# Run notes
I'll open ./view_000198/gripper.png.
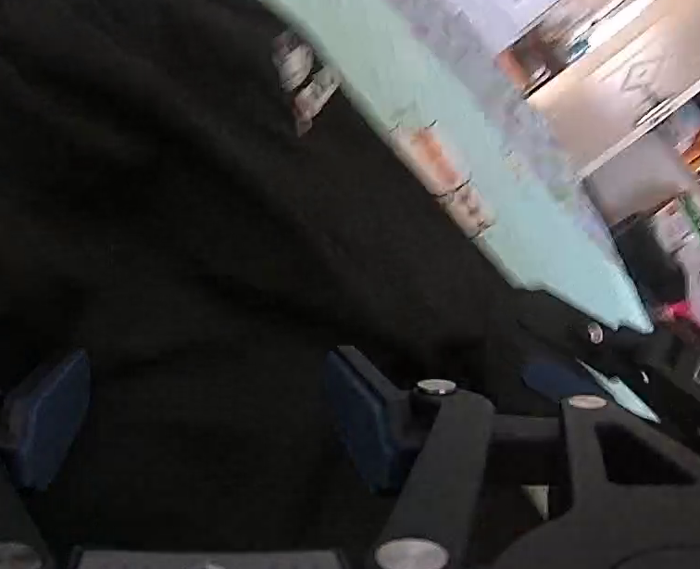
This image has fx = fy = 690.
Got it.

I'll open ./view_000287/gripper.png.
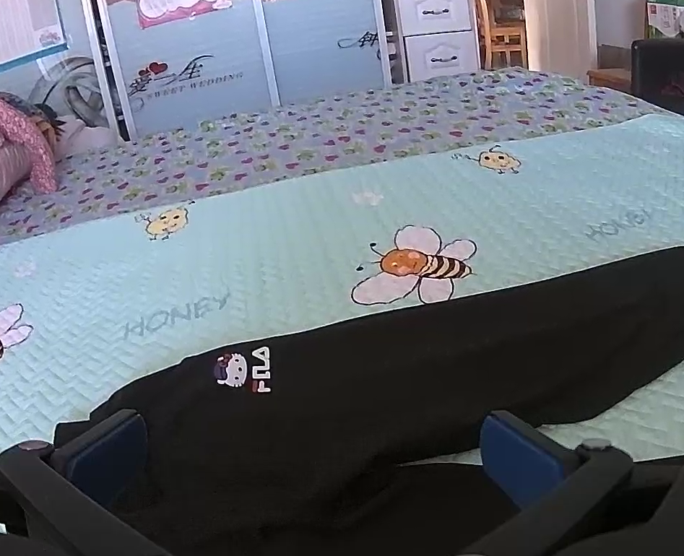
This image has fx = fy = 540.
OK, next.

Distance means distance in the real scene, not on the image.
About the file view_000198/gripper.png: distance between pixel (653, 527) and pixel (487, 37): 2.668 meters
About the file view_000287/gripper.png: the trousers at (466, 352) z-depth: 0.452 meters
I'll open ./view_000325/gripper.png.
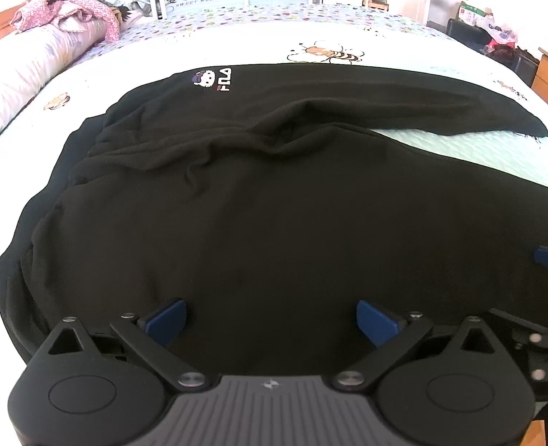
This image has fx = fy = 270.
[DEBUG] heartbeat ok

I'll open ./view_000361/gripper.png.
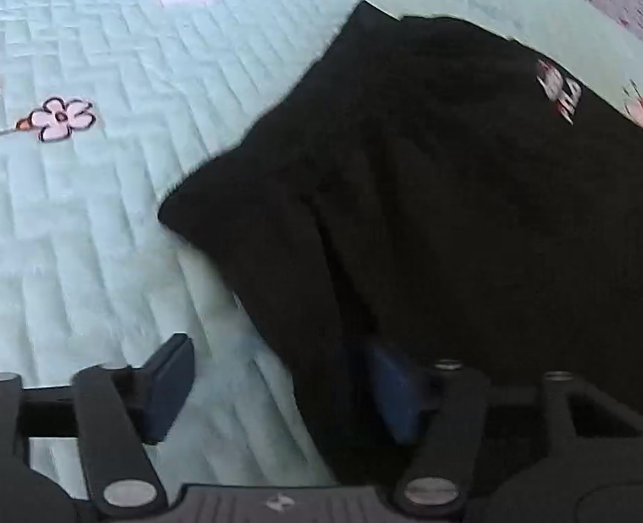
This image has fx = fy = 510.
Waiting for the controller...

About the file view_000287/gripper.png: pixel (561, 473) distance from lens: 0.096 meters
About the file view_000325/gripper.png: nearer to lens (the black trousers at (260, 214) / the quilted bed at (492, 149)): the black trousers
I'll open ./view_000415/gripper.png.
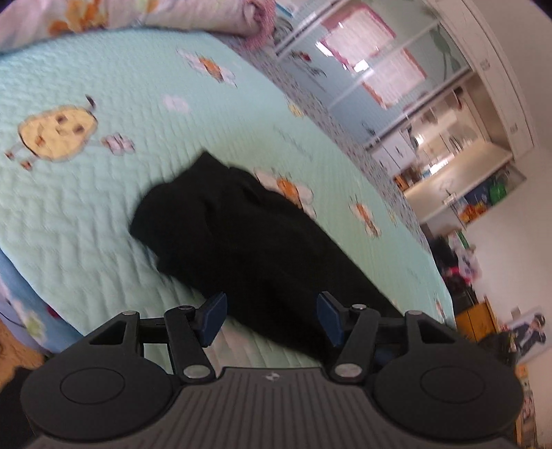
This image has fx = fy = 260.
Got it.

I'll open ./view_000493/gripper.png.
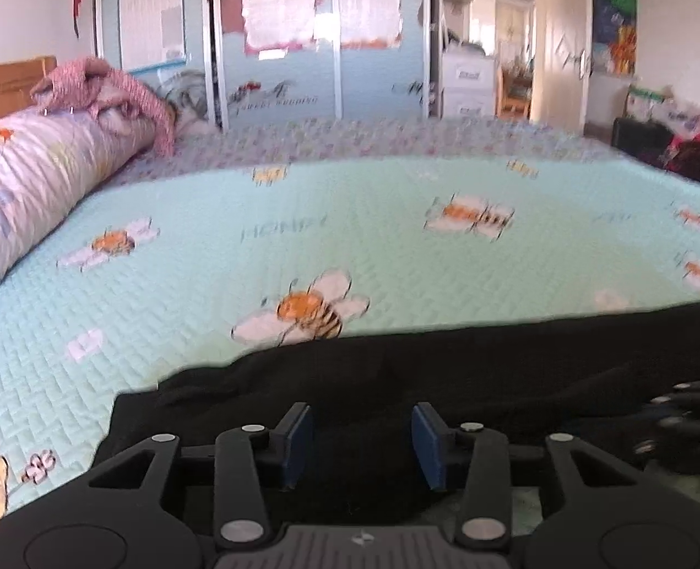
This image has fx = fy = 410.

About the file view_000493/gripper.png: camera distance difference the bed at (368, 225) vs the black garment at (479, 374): 0.296 meters
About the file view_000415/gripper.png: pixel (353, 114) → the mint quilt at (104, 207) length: 2.497 meters
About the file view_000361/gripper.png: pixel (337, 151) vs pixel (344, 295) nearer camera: pixel (344, 295)
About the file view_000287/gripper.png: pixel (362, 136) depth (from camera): 1.110 meters
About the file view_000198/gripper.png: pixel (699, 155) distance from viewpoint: 2.750 meters
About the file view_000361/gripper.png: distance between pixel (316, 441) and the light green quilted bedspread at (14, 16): 0.275 meters
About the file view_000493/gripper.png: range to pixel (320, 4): 1.936 meters
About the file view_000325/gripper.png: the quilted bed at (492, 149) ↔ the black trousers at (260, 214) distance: 0.301 meters
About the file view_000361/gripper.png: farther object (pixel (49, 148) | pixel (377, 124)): pixel (377, 124)
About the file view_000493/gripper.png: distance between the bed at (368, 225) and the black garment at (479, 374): 0.337 meters
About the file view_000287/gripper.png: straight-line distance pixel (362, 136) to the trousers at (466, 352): 0.753 meters
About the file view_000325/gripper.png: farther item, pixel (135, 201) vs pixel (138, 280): pixel (135, 201)
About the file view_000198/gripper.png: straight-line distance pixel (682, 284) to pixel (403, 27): 1.694 meters
